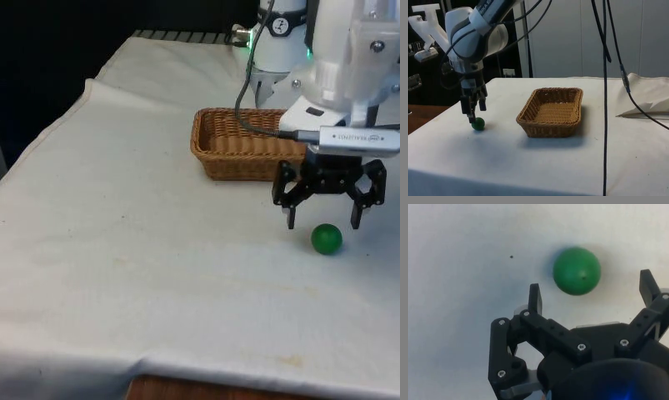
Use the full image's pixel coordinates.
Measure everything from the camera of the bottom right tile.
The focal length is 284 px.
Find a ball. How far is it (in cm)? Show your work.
Location: (576, 271)
Opposite edges: (576, 246), (576, 295)
Size in pixels = 295 − 246 = 49 px
Real size ≈ 4.2 cm
Depth = focal length × real size / size in pixels = 284 × 4.2 / 49 = 24.3 cm
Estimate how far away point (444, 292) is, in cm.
30.0
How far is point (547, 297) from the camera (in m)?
0.30
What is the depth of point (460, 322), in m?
0.33
